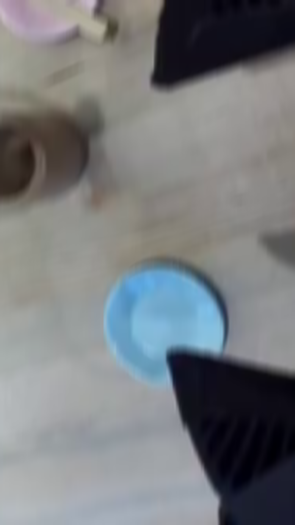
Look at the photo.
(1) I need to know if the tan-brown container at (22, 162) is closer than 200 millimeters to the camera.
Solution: No.
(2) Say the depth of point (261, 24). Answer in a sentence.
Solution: In camera coordinates, point (261, 24) has a depth of 128 millimeters.
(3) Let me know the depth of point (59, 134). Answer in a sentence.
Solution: Along the camera's viewing axis, point (59, 134) is 339 millimeters out.
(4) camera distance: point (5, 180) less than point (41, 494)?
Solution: Yes.
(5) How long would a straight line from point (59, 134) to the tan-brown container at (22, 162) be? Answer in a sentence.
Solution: The distance of point (59, 134) from the tan-brown container at (22, 162) is about 47 millimeters.
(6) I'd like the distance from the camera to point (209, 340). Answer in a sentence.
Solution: Along the camera's viewing axis, point (209, 340) is 367 millimeters out.
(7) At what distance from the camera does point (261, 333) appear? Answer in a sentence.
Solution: As far as I can tell, point (261, 333) is 365 millimeters from the camera.
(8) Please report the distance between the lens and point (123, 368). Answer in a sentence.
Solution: Point (123, 368) sits 397 millimeters from the camera.
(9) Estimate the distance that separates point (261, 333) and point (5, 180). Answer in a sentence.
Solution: The Euclidean distance from point (261, 333) to point (5, 180) measures 188 millimeters.
